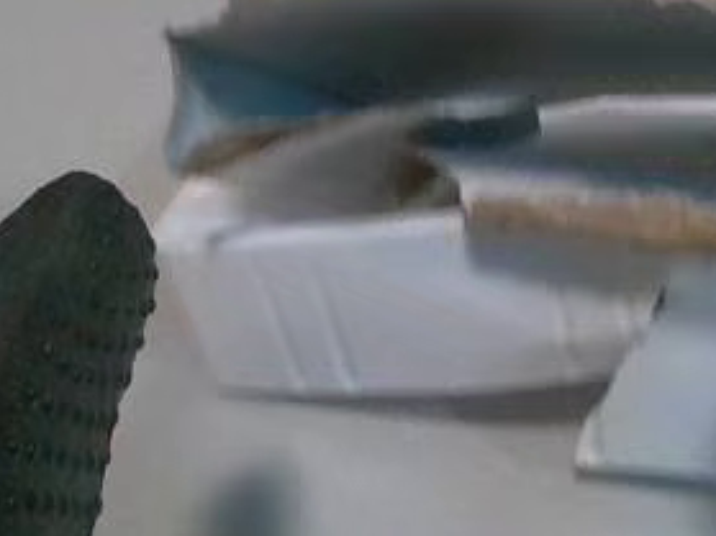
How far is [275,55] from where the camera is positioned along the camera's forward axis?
14.1 centimetres

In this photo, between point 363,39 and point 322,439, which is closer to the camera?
point 363,39

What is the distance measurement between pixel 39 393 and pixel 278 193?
8.9 cm

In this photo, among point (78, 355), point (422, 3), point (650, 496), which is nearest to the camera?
point (78, 355)

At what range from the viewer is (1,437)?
70 millimetres

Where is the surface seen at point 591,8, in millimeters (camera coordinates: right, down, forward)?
(27, -30, 119)

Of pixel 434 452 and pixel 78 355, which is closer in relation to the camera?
pixel 78 355

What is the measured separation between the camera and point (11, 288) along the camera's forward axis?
7.9 cm

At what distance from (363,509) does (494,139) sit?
0.064 m

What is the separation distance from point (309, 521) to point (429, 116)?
0.228 ft

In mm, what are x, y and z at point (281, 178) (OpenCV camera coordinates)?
(-12, -14, 158)

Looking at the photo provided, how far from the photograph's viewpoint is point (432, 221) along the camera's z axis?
0.154 metres

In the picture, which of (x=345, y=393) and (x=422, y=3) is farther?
(x=345, y=393)

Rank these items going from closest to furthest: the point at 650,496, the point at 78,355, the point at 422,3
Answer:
1. the point at 78,355
2. the point at 422,3
3. the point at 650,496

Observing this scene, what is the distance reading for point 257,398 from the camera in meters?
0.192

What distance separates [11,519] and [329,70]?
0.280 feet

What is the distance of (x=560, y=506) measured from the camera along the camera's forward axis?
17.2 centimetres

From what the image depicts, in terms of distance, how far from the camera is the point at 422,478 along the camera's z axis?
0.177 meters

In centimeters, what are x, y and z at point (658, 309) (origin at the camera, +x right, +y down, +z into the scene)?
(4.2, 0.6, 14.8)

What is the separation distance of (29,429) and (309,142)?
8.4cm

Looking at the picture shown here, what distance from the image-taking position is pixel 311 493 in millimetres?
176

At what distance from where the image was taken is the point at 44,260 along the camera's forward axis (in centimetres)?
8.4

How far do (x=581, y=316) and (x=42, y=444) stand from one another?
0.310ft
